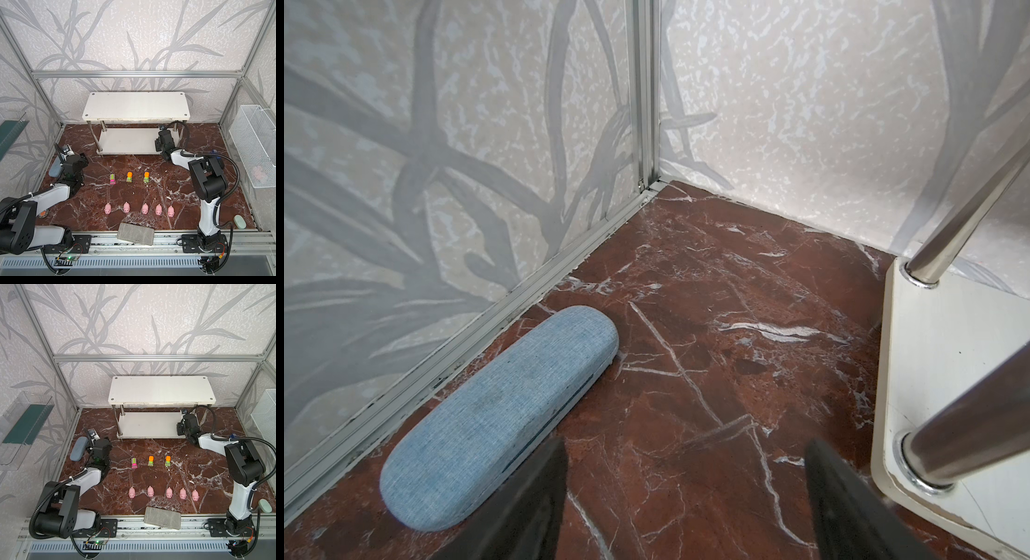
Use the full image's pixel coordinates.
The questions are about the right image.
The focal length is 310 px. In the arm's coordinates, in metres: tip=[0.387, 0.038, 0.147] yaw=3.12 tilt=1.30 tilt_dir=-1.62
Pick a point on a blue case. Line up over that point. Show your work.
Blue case: pixel (500, 417)
Spot straight below the gripper: (665, 554)
Gap right in the picture: about -0.107 m
Gap up in the picture: about 0.057 m
Picture right, in the arm's axes = (cos(yaw), sin(yaw)) = (cos(3.12), sin(3.12)) = (-1.000, 0.022)
Picture up, in the arm's axes = (-sin(yaw), cos(yaw)) = (-0.022, -1.000)
Move = gap right * picture right + gap up * picture up = -0.107 * (-1.000, 0.022) + 0.057 * (-0.022, -1.000) = (0.106, -0.059) m
Goal = tip + move = (0.387, 0.038) + (0.106, -0.059) = (0.493, -0.021) m
Length of the move = sqrt(0.106^2 + (-0.059)^2) = 0.121 m
Lined up before moving (within 0.02 m)? 0.121 >= 0.02, so no
